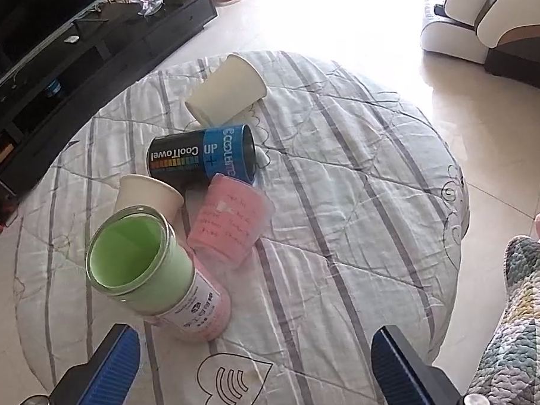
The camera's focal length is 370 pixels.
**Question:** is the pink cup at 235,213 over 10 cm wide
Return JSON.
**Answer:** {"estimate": false}

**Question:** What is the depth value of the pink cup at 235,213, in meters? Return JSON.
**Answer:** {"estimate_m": 0.323}

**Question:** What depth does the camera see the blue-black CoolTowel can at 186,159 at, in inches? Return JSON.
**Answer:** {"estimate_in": 14.6}

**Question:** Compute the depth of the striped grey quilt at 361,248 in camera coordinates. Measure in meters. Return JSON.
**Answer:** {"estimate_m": 0.337}

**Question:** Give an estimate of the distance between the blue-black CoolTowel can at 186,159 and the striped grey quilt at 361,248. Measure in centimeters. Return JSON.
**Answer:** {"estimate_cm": 19.7}

